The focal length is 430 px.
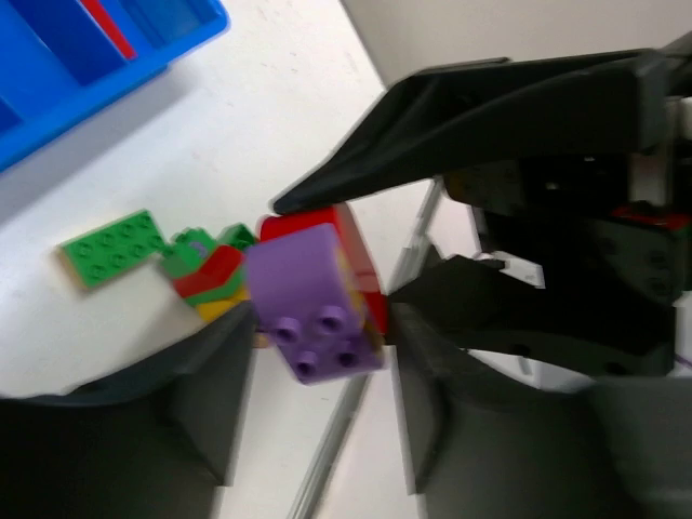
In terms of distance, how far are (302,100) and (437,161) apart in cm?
42.6

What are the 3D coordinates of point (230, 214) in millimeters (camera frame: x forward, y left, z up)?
(405, 102, 47)

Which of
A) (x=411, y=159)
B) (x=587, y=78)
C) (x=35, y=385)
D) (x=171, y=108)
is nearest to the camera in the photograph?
(x=587, y=78)

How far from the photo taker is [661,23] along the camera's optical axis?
0.576 metres

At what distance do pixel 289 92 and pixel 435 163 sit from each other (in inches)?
16.24

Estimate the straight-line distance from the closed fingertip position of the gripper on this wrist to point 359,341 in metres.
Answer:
0.016

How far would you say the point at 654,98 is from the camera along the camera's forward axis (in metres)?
0.096

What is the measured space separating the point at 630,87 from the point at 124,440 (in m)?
0.121

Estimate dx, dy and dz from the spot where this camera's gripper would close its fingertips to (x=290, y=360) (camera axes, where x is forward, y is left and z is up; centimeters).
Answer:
(0.1, 1.1, -1.8)

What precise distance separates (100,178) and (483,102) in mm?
286

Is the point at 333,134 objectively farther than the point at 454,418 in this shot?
Yes

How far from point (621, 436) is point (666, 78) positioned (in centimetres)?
9.7

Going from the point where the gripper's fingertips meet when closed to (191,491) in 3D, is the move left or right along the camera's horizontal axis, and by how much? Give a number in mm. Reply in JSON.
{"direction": "left", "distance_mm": 26}

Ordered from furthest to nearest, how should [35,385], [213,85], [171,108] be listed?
[213,85] → [171,108] → [35,385]

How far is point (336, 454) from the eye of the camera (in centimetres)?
46.6

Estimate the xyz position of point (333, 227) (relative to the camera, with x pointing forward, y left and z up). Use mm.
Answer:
(145, 1, 12)

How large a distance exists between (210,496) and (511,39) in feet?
2.464

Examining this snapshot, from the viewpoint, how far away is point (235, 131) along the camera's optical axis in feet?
1.397

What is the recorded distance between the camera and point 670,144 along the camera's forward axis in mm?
115

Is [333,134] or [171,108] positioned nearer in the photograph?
[171,108]

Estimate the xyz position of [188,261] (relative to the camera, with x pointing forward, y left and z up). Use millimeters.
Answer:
(313, 110, 2)

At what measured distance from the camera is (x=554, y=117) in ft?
0.359

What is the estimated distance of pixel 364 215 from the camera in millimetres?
585

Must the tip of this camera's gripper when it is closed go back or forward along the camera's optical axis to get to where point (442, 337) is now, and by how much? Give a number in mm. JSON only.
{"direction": "back", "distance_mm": 43}

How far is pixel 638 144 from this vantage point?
0.099 meters

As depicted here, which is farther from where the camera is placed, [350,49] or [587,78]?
[350,49]

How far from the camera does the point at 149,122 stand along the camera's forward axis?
0.354 metres
